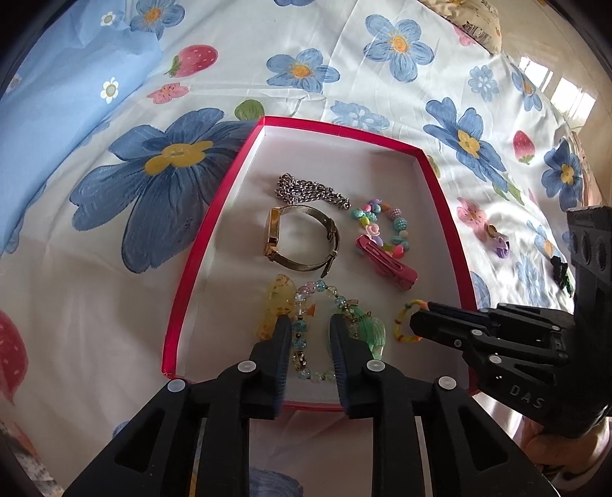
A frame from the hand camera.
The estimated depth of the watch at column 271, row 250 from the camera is 16.5 centimeters.
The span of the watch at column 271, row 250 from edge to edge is 5.7 centimeters.
